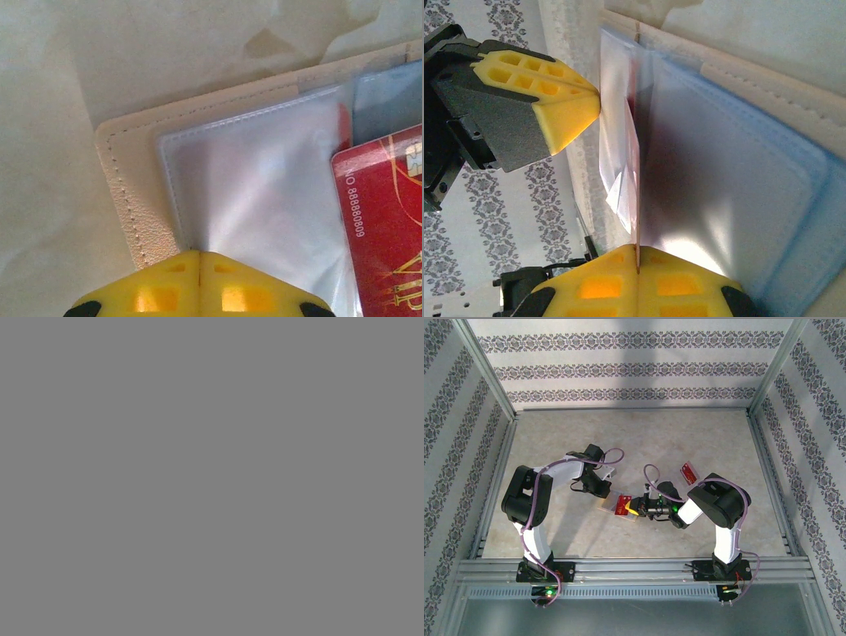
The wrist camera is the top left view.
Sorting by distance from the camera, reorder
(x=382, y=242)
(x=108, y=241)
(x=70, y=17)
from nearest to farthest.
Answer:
(x=70, y=17) → (x=108, y=241) → (x=382, y=242)

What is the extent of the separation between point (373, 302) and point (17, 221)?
0.406ft

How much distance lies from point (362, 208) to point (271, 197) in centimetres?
3.2

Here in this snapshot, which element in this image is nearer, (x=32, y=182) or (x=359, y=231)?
(x=32, y=182)

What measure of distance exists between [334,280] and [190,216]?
6.2 cm

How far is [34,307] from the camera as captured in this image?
3.55 inches

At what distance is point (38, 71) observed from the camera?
2.83 inches

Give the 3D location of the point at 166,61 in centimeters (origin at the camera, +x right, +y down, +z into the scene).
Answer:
(-1.1, -2.5, 8.2)

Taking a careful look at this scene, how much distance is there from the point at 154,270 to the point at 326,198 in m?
0.060

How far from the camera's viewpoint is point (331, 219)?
10.9 cm

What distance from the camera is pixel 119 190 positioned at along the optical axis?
0.288 ft

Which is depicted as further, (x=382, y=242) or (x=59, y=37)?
(x=382, y=242)

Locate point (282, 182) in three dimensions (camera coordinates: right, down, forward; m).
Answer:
(0.022, 0.007, 0.099)

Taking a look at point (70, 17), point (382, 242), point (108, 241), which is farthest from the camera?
point (382, 242)

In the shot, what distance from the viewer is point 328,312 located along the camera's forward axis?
0.205 ft

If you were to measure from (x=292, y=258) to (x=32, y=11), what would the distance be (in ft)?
0.333

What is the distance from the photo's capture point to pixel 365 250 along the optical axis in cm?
11.3

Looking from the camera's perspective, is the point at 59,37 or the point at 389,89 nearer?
the point at 59,37

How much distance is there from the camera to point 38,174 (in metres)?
0.079

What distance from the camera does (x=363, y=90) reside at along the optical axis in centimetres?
10.3

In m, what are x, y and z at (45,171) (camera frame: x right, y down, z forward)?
(-0.042, 0.003, 0.079)

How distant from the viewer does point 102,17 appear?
7.3 cm

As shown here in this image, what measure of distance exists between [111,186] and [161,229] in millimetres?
19
